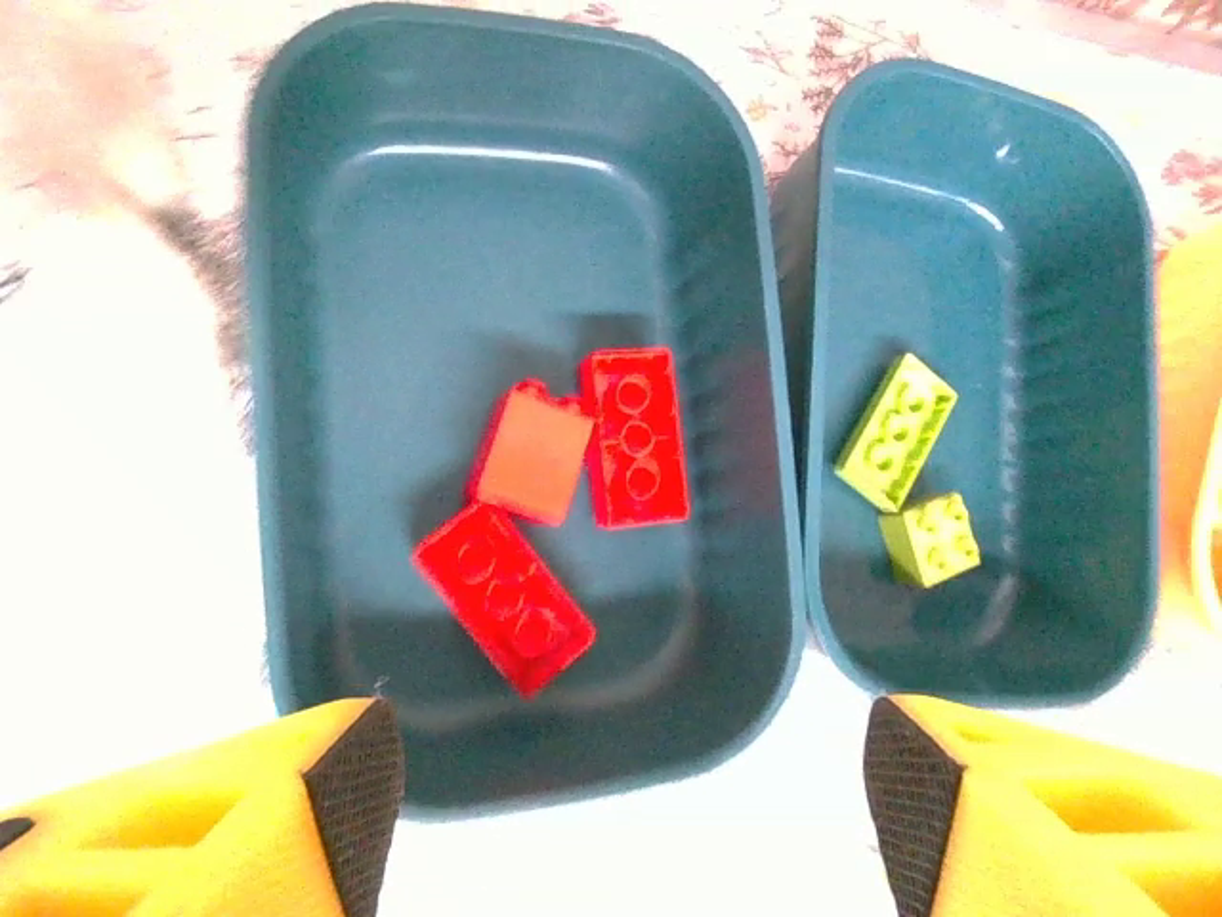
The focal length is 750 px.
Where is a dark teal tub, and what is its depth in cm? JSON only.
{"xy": [493, 199], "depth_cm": 29.0}
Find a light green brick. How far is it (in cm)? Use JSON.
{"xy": [888, 447], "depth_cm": 32.2}
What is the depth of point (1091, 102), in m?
0.406
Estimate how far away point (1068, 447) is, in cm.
33.5
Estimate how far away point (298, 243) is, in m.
0.254
